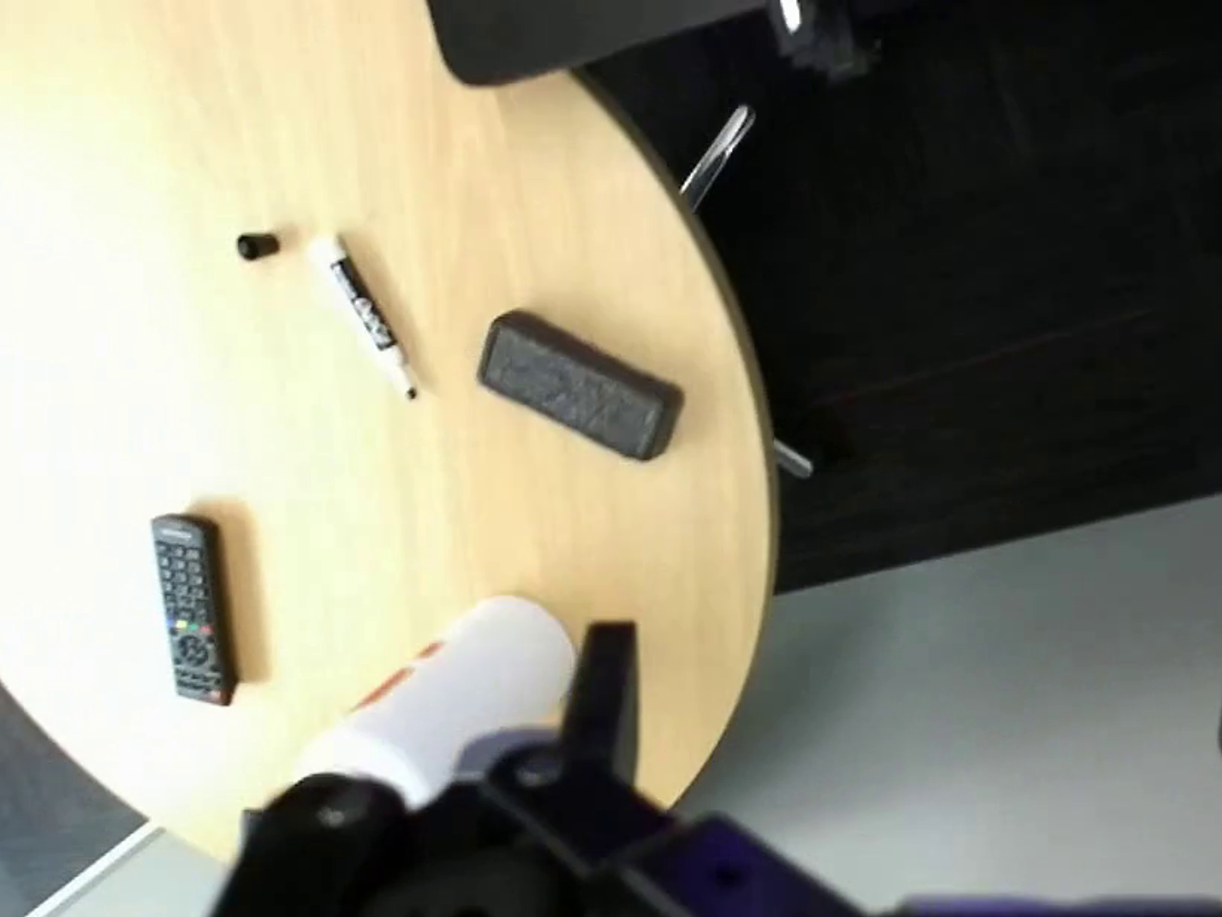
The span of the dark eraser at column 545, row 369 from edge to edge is 5 cm.
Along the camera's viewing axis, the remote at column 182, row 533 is 82 cm out.
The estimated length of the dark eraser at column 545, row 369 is 13 cm.
